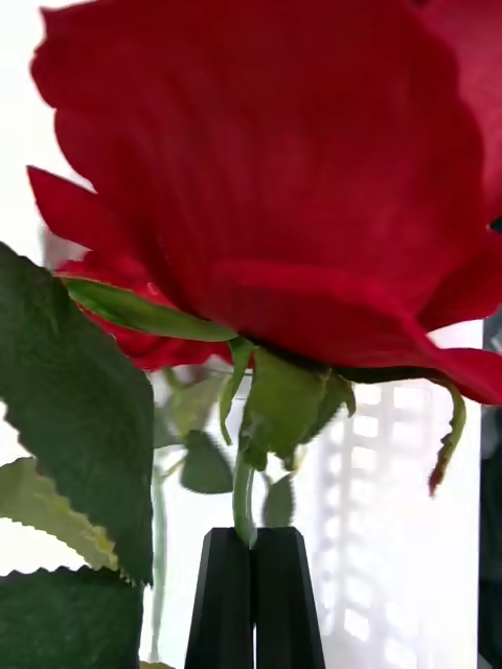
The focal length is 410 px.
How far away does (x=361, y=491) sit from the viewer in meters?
0.32

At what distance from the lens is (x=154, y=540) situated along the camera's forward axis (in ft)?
0.88

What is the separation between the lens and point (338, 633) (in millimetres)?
322

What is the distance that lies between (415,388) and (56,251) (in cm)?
25.1

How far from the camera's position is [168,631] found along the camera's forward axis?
26.9 centimetres

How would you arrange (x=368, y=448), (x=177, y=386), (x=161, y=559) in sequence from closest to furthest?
1. (x=177, y=386)
2. (x=161, y=559)
3. (x=368, y=448)

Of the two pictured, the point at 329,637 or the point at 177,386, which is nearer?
the point at 177,386

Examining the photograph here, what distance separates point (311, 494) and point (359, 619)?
0.319ft

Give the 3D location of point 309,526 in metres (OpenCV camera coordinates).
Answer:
(0.050, 0.151, 0.324)

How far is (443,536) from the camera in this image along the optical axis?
261 millimetres

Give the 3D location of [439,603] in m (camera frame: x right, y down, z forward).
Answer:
(0.124, 0.171, 0.260)

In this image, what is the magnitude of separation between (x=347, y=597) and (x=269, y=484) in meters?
0.13

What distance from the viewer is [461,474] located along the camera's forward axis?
258 millimetres

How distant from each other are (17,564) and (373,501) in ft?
0.79

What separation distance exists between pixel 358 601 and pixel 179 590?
0.14 meters

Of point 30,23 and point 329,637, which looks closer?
point 30,23

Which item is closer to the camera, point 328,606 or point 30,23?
point 30,23

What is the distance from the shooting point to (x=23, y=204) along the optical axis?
25.4cm

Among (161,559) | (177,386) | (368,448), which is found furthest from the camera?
(368,448)

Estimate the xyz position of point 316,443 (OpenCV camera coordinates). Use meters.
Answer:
(0.057, 0.087, 0.332)

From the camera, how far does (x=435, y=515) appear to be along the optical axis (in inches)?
10.52

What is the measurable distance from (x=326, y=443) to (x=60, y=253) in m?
0.24

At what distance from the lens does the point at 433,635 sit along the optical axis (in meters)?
0.26
